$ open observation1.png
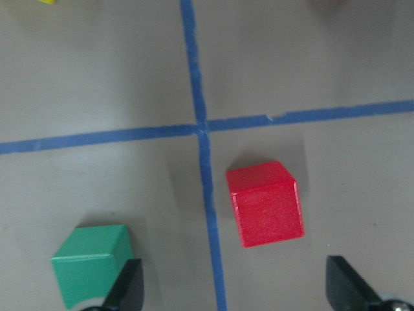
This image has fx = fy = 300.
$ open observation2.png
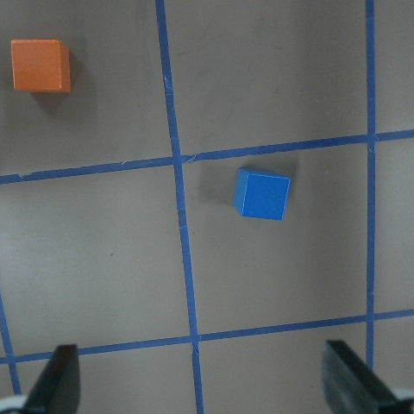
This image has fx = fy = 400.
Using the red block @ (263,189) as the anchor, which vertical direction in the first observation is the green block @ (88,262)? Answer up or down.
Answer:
down
